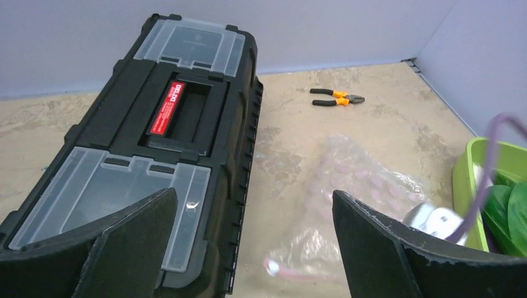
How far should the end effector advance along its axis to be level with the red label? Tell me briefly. Approximately 16.4 cm.
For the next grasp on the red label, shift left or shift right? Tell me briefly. Left.
